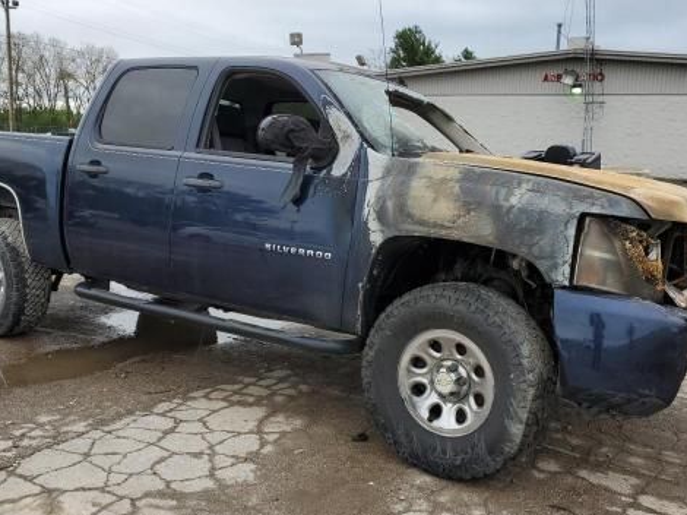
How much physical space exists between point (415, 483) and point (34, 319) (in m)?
3.38

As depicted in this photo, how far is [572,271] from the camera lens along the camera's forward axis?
130 inches

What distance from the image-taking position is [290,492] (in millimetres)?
3445

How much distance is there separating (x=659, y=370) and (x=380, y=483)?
131cm

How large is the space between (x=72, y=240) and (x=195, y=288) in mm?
1087

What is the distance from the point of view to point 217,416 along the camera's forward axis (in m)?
4.34

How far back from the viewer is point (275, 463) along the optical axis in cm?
374

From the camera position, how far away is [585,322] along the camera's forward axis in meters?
3.25

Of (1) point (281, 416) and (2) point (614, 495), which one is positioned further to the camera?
(1) point (281, 416)

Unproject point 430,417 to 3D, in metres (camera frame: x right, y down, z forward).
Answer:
(0.41, 0.75, 3.65)

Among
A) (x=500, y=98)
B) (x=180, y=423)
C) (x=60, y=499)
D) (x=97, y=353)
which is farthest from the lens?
(x=500, y=98)

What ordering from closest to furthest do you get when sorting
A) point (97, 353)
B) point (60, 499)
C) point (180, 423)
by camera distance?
1. point (60, 499)
2. point (180, 423)
3. point (97, 353)

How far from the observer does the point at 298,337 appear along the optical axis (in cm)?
420

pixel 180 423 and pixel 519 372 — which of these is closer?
pixel 519 372

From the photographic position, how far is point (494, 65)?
2647 centimetres

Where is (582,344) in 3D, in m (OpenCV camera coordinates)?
(0.99, 0.36, 3.26)

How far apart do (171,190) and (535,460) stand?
8.10 ft

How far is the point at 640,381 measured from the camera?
3.21 metres

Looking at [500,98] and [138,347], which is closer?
[138,347]

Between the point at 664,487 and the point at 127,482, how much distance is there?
2.47 m

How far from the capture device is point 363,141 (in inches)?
155

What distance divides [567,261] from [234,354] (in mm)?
3007

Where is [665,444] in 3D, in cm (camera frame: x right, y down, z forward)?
(173, 100, 422)
